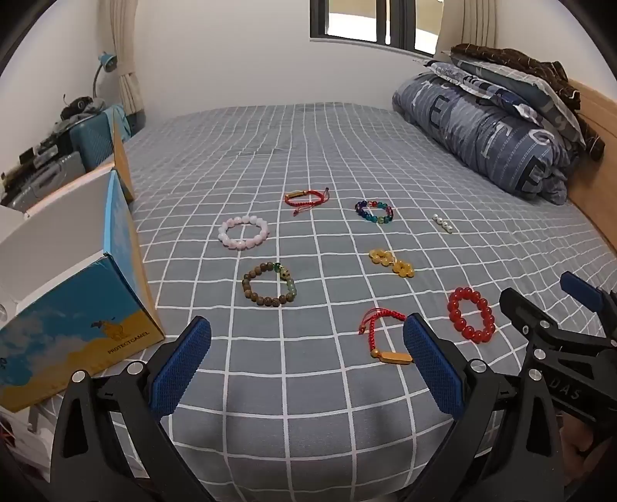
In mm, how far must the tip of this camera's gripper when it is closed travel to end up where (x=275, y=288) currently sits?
127

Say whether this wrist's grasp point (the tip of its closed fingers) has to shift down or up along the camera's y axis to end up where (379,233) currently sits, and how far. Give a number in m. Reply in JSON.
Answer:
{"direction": "up", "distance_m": 0.065}

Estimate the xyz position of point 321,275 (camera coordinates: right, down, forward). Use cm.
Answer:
(1.6, 2.4, 26.7)

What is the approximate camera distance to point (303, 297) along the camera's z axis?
0.800ft

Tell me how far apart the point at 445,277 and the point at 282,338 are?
21.5cm

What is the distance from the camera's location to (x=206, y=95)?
0.964m

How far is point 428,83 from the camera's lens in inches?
30.16

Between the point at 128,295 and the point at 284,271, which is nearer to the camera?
the point at 128,295

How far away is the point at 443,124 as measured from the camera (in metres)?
0.701

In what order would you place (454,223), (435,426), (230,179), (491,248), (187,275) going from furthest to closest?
(230,179) > (454,223) > (491,248) > (187,275) > (435,426)

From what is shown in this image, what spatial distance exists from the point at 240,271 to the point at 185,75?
1260mm

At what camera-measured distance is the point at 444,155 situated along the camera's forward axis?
723 millimetres

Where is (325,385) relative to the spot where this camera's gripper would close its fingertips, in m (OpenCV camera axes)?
(0.015, 0.071, 0.040)

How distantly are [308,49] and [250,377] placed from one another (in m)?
1.303

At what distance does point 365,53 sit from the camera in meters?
0.859

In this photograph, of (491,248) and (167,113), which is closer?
(491,248)

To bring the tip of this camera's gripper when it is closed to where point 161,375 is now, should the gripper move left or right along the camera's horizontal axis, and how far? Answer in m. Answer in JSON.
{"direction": "left", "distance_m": 0.050}

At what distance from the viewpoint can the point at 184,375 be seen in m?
0.077

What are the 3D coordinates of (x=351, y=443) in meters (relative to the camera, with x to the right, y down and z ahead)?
(0.033, 0.140, 0.132)

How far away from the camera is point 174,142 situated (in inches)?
30.53

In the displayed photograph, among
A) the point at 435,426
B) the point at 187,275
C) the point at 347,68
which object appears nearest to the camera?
the point at 435,426

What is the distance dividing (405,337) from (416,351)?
15mm

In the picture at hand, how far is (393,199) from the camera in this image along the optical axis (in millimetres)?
413

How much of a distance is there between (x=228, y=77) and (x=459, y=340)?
4.409ft

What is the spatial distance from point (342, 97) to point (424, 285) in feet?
3.784

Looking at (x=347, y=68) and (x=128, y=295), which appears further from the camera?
(x=347, y=68)

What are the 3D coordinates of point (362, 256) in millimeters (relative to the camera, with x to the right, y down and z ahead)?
(70, 3, 292)
